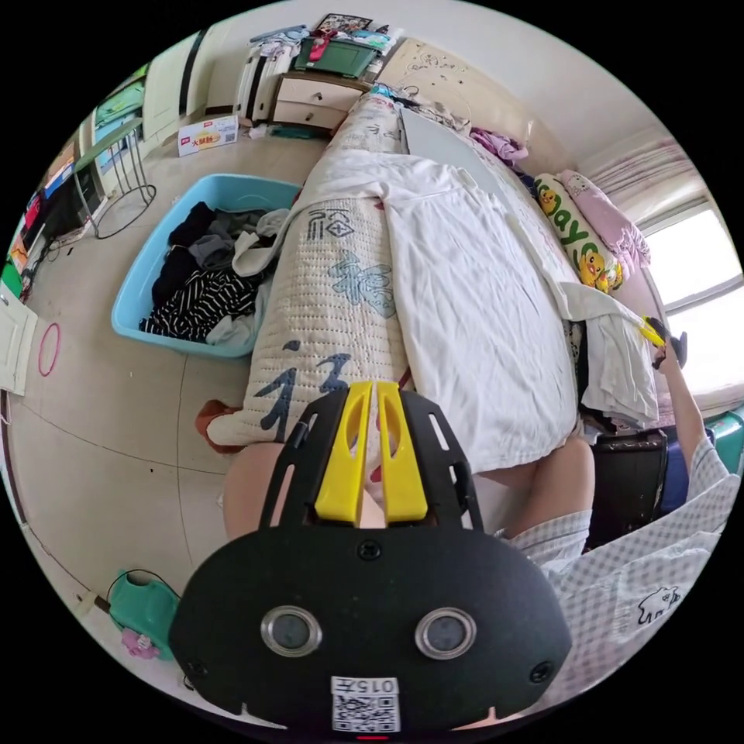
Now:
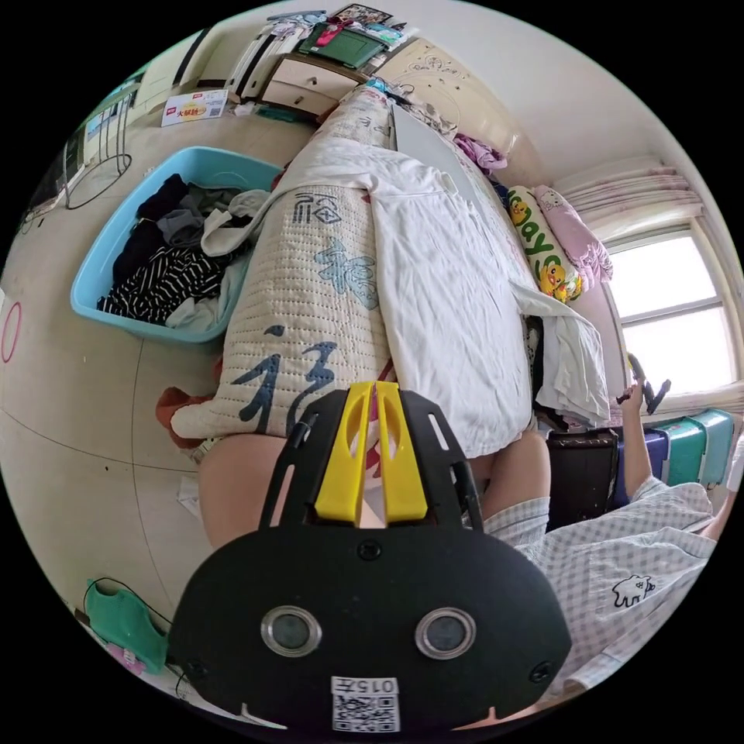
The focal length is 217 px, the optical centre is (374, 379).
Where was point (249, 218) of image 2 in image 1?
[275, 237]
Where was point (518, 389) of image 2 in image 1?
[560, 390]
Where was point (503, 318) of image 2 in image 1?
[540, 314]
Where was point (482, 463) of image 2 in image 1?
[522, 473]
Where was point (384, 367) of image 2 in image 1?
[401, 376]
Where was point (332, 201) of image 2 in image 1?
[344, 213]
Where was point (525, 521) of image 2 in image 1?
[563, 536]
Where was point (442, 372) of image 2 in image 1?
[467, 377]
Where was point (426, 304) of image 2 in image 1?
[447, 307]
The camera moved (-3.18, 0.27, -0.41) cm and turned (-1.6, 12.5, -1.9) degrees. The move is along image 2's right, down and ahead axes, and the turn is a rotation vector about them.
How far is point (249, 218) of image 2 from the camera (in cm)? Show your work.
In image 1: (275, 237)
Lens distortion: too large to triangulate
Depth by eye: about 49.3 cm
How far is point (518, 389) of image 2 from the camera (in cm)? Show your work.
In image 1: (560, 390)
Lens distortion: too large to triangulate
Depth by eye: about 48.6 cm
